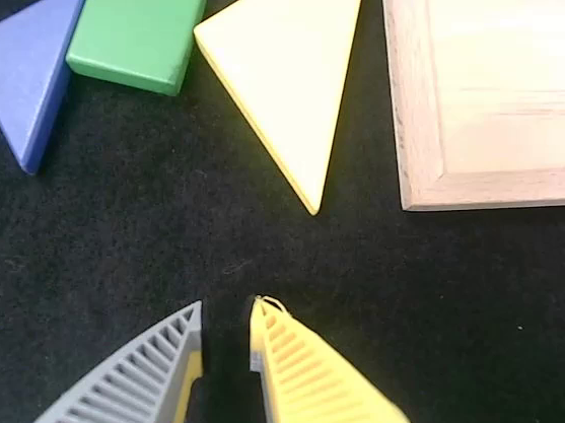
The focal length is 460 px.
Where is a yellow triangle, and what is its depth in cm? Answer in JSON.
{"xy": [277, 52], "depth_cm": 14.3}
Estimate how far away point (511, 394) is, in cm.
13.5
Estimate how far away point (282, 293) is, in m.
0.142
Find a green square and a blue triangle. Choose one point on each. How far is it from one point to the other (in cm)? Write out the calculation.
Green square: pixel (129, 42), depth: about 14.6 cm
Blue triangle: pixel (15, 57), depth: about 14.8 cm
Offset across the image: about 3.7 cm
Depth offset = 14.8 - 14.6 = 0.2 cm
Distance = sqrt(offset across the image^2 + depth offset^2) = sqrt(3.7^2 + 0.2^2) = 3.7 cm
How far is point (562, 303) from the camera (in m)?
0.136
